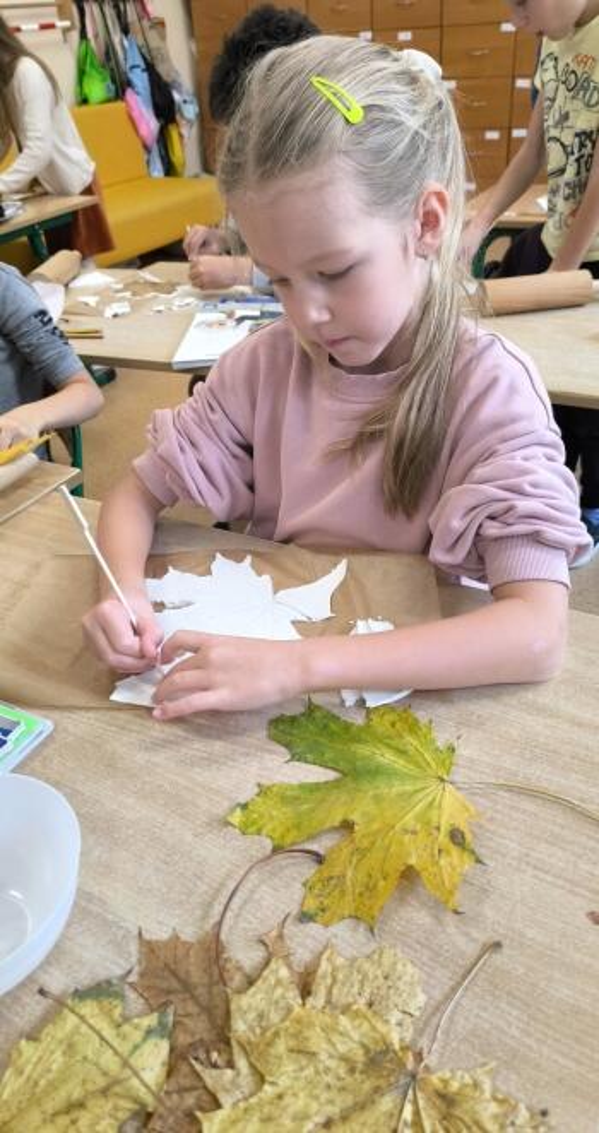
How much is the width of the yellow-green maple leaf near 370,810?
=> 155 mm
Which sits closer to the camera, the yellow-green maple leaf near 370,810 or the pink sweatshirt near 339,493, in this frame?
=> the yellow-green maple leaf
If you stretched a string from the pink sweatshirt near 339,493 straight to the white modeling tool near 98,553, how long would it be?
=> 267 mm
